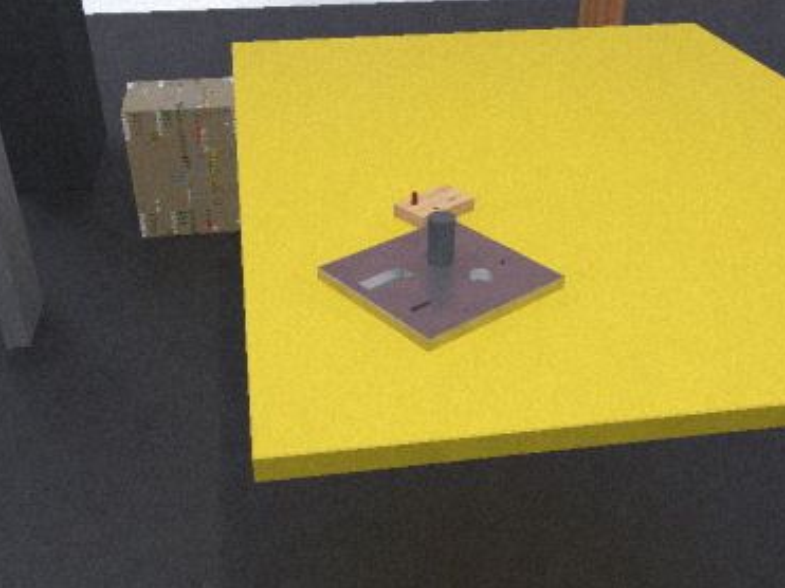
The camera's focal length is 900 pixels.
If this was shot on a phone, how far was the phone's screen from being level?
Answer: approx. 59 degrees
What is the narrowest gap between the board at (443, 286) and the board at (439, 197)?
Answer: approx. 1.6 cm
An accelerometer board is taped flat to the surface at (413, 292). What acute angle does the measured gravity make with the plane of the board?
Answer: approx. 90 degrees
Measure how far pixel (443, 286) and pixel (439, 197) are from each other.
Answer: approx. 22.2 cm
